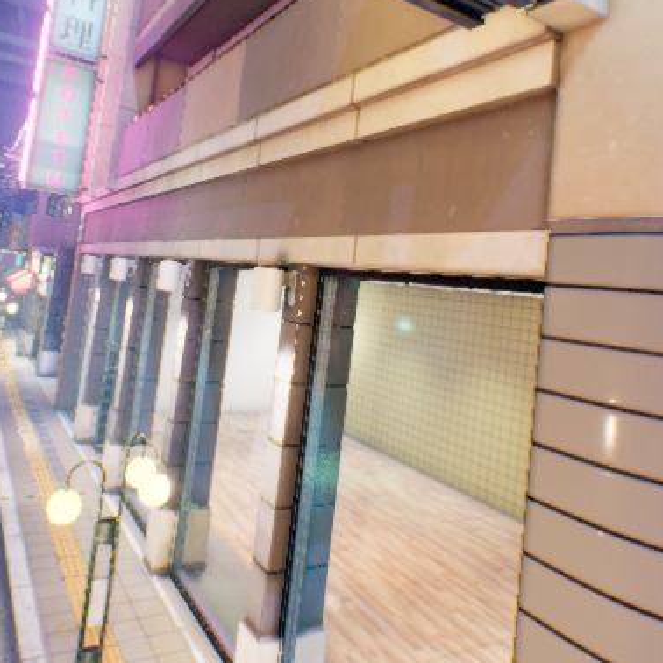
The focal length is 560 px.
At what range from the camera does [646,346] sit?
9.07 ft

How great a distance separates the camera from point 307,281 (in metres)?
5.34

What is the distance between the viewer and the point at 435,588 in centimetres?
892

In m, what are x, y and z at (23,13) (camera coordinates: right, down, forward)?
(-26.22, -26.99, 41.80)

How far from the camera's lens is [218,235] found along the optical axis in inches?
274

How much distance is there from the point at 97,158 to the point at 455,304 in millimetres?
9255

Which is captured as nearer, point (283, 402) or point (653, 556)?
point (653, 556)

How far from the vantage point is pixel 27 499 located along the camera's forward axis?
9409mm

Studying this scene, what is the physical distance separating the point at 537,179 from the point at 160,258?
7.53 metres

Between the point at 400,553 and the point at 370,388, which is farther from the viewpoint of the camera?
the point at 370,388

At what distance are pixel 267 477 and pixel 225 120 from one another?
4127mm

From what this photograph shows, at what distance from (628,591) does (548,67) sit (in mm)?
2592

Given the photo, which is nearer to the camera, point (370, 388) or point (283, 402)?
point (283, 402)

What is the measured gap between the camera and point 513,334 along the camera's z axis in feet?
40.7

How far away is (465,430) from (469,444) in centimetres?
30

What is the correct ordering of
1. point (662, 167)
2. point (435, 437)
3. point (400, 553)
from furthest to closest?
point (435, 437)
point (400, 553)
point (662, 167)

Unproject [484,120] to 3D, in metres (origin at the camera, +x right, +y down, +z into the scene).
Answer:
(0.98, -1.37, 3.55)

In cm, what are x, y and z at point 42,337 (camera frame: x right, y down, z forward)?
(-1085, 19, 2033)

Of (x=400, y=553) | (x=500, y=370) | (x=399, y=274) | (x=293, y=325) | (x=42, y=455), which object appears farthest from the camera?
(x=500, y=370)

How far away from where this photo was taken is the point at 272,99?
5523mm

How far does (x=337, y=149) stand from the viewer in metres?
4.88

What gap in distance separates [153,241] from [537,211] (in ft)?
24.1

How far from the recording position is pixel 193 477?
8.09 m
